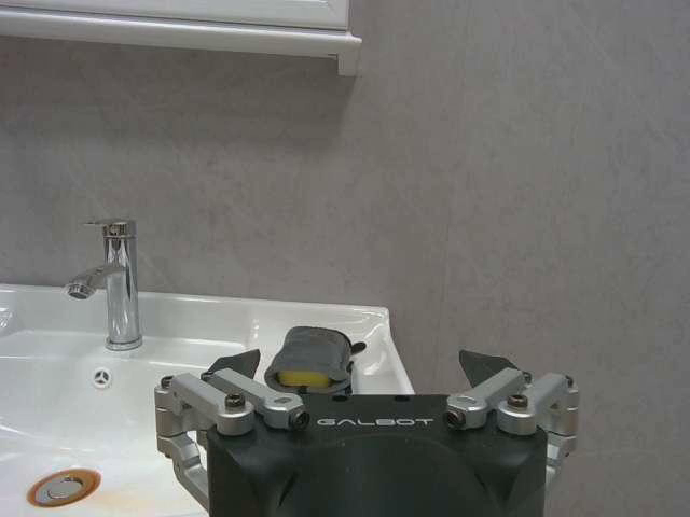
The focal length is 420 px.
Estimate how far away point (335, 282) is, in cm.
69.6
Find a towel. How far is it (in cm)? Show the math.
Location: (311, 351)
Endpoints: (279, 350), (351, 374)
Size in the image = sqrt((351 - 279)**2 + (374 - 350)**2) = 76 px
True size ~ 9.8 cm
Distance = focal length * true size / size in the image = 420 * 9.8 / 76 = 54.2 cm
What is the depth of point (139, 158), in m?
0.668
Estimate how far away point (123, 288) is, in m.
0.609
